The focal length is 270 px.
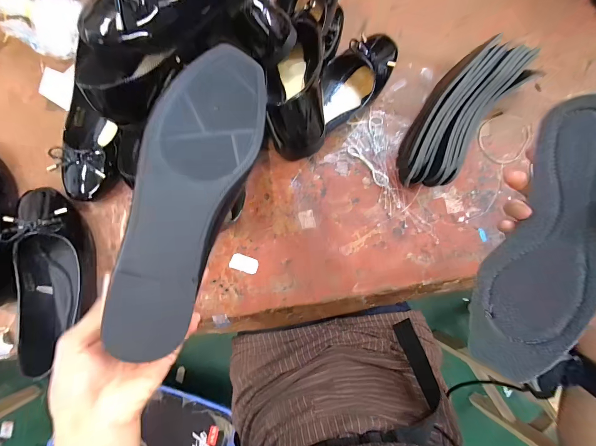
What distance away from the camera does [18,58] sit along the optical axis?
41.4 centimetres

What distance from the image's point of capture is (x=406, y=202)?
40.9 cm

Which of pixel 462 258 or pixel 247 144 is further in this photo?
pixel 462 258

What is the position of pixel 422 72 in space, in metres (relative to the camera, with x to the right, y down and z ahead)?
(0.206, -0.249, 0.441)

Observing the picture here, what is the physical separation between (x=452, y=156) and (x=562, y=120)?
12.2 centimetres

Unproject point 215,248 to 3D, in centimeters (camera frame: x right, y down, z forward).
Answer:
(-12.2, 3.8, 39.2)

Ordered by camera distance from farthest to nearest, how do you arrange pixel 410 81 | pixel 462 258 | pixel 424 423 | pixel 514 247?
pixel 410 81 > pixel 462 258 > pixel 424 423 > pixel 514 247

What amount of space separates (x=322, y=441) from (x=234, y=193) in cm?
31.1

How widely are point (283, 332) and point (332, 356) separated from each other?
3.63 inches

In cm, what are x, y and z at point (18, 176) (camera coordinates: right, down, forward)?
(-41.1, -6.9, 39.2)

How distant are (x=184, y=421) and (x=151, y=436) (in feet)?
0.351

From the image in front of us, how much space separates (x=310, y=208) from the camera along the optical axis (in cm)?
40.4

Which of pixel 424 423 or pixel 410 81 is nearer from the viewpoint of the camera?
pixel 424 423

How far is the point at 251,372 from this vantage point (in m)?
0.431

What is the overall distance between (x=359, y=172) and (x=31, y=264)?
0.475m

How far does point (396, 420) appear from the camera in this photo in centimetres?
33.0

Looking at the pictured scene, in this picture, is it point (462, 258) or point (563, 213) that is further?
point (462, 258)

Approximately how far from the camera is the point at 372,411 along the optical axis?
0.333 meters

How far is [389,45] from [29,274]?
617mm

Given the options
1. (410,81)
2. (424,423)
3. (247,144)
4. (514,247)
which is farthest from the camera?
(410,81)

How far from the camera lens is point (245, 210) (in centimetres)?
39.9

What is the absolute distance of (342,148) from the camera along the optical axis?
0.416 metres

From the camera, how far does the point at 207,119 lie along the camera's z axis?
0.197m
